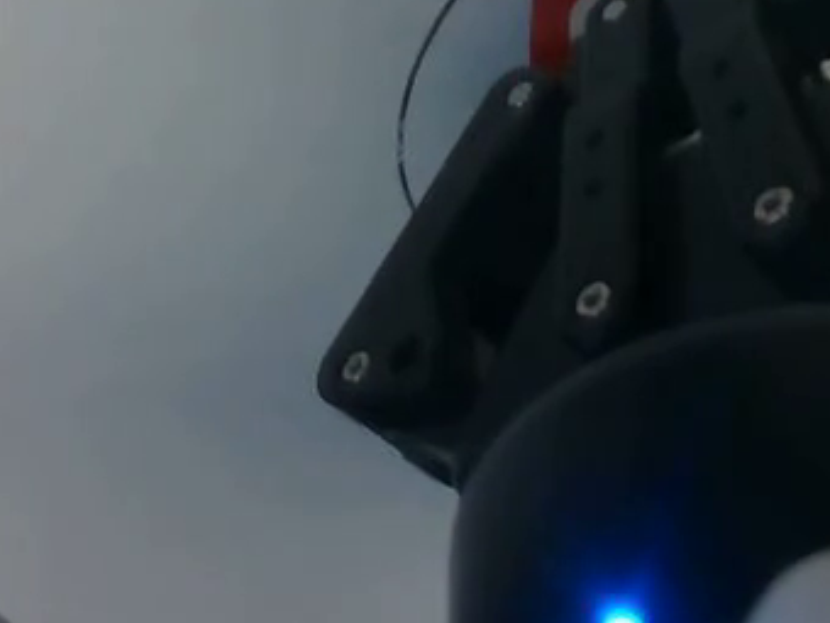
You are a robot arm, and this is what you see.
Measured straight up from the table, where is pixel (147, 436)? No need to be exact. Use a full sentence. Relative to the table, the height of pixel (147, 436) is 0 centimeters.
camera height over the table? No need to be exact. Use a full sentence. The camera is 24 centimeters above the table.
